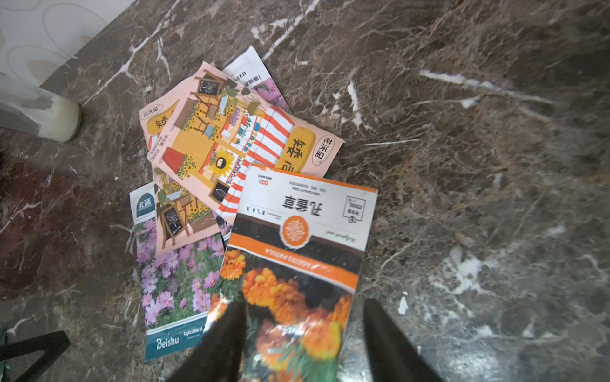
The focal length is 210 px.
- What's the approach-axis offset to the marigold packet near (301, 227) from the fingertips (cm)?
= 8.1
